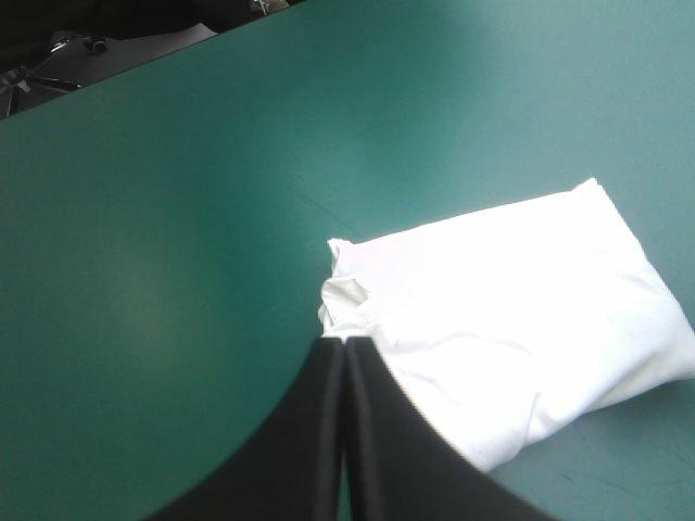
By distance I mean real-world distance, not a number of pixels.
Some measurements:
line length point (x=480, y=135) to point (x=522, y=162) = 2in
3D dist point (x=19, y=73) to point (x=227, y=350) = 59in
distance point (x=126, y=415) to point (x=420, y=87) = 16in
point (x=227, y=350) range from camera = 18in
point (x=522, y=162) observed depth = 19in
